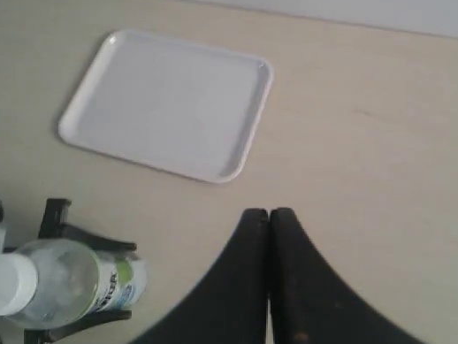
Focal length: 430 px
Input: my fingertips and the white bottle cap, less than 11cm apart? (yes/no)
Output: No
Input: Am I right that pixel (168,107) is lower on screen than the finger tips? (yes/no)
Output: No.
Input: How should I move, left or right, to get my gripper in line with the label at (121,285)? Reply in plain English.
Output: The label at (121,285) is positioned to the gripper's left.
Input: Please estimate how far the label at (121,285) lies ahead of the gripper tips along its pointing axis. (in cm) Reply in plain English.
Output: Only counting the approach direction, the label at (121,285) is forward of the fingertip plane by 24.5cm.
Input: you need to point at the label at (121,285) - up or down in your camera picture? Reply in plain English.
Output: In my own camera frame, to point at the label at (121,285) I have to go down.
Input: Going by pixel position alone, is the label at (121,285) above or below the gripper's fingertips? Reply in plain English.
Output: The label at (121,285) appears below the gripper's fingertips in the picture.
